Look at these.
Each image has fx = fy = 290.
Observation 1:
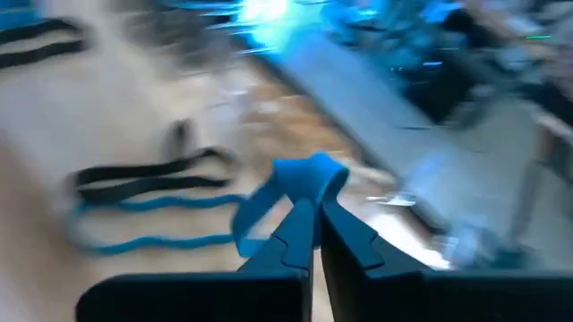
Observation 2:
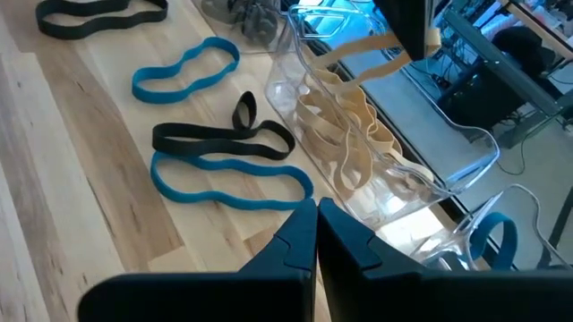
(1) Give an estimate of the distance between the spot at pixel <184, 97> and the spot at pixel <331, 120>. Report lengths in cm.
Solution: 17
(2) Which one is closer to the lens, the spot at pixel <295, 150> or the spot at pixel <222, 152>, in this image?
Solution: spot at pixel <222, 152>
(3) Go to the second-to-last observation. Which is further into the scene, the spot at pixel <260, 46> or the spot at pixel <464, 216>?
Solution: spot at pixel <464, 216>
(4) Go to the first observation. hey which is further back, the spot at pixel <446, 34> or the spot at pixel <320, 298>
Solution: spot at pixel <446, 34>
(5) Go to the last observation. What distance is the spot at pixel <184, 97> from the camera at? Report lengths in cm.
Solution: 31
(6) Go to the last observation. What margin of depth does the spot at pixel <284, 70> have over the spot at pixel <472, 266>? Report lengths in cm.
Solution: 10
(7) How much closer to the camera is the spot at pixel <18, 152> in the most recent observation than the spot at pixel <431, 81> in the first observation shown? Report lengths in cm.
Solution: 235
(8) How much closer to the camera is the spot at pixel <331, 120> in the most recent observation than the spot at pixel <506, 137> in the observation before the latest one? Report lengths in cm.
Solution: 268
